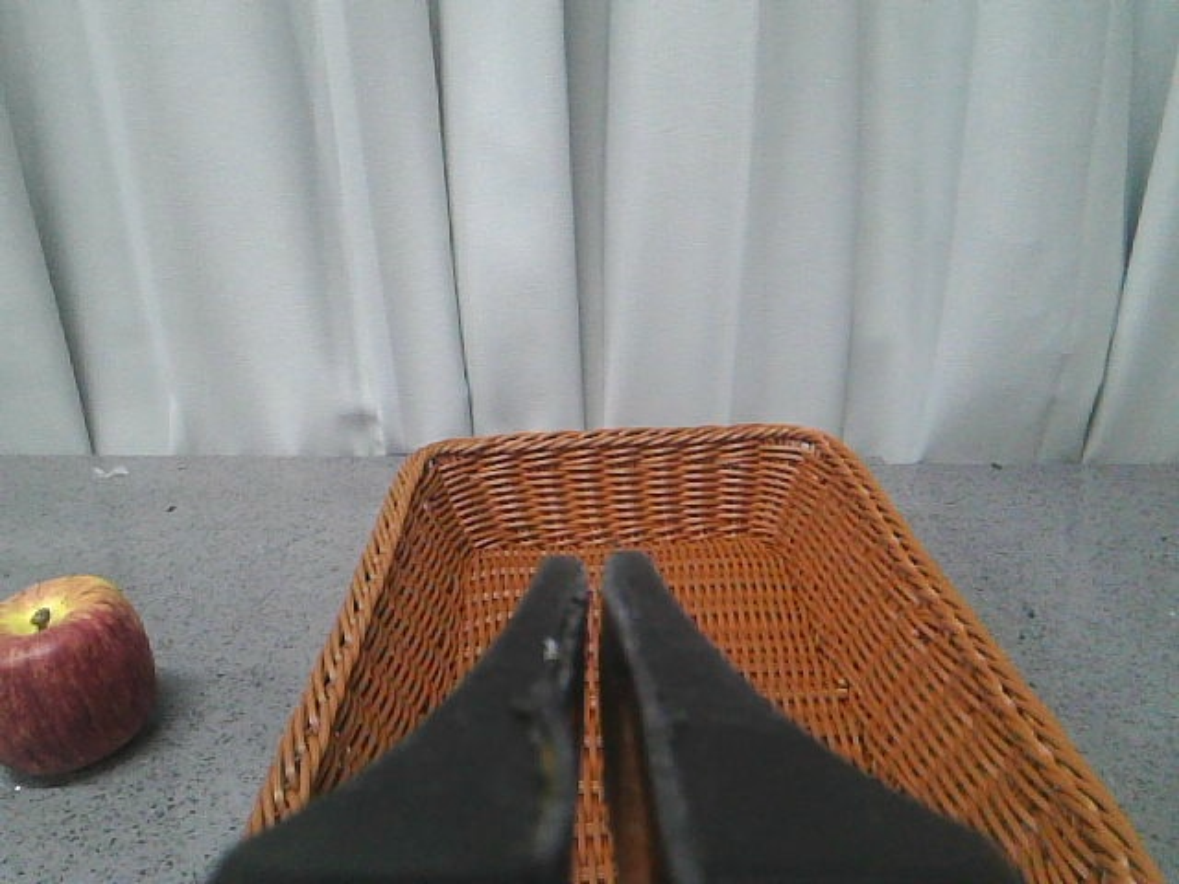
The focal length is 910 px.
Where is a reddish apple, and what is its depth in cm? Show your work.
Location: (76, 652)
Edges: (78, 575), (78, 768)
Size in pixels = 768 - 575 = 193 px
Real size ~ 7.5 cm
Distance = focal length * real size / size in pixels = 910 * 7.5 / 193 = 35.4 cm
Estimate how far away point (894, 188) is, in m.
0.596
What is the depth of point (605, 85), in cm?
57.3
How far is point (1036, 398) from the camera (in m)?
0.609
